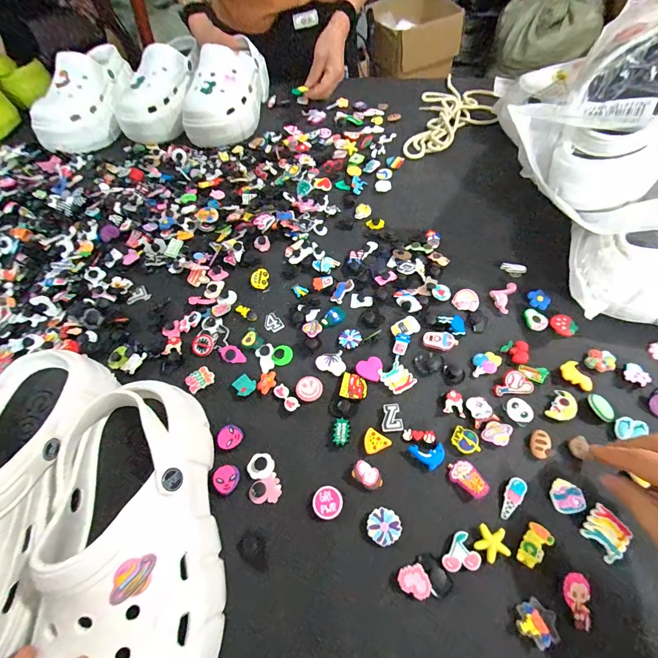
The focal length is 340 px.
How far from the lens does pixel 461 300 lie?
0.395m

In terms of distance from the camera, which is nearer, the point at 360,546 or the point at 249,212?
the point at 360,546

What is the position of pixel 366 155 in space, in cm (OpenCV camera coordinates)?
(6.2, -28.8, 56.7)

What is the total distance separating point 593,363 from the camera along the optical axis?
1.117 feet

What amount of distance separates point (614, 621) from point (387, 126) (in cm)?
69.6

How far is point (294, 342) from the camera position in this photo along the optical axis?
38.4cm

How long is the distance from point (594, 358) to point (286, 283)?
0.345m

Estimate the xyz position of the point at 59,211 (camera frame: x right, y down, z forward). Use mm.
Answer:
(-420, -184, 532)

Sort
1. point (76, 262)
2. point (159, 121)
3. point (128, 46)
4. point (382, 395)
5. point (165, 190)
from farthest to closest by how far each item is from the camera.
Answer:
point (128, 46) > point (159, 121) > point (165, 190) > point (76, 262) > point (382, 395)

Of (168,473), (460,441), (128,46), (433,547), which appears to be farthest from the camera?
(128,46)

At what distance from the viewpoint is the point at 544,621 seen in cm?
23.8

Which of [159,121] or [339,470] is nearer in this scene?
[339,470]

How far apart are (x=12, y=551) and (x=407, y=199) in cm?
54.0

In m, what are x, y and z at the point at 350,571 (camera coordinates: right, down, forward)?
(0.018, 0.201, 0.282)

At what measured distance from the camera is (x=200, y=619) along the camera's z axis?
22.1cm

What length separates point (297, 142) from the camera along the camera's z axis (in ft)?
1.958

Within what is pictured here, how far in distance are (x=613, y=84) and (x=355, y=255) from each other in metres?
0.294

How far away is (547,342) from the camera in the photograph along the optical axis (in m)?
0.363

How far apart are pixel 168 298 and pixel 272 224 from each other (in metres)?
0.172

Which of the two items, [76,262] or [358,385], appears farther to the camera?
[76,262]

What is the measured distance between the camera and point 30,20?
0.709m

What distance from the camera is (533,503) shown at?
0.282 m

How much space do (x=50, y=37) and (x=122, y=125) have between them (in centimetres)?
36.5
